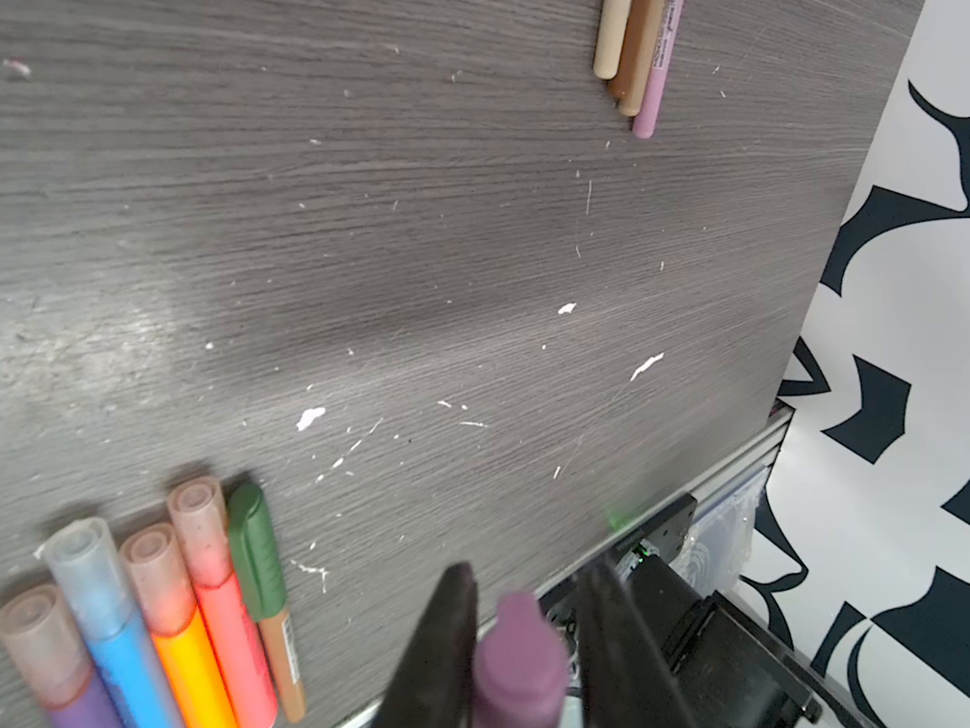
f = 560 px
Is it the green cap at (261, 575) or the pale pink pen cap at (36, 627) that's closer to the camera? The pale pink pen cap, by the look of it.
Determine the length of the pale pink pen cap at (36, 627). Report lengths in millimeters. Around 36 millimeters long.
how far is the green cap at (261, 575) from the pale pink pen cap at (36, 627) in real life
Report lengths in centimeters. approx 6.3 centimeters
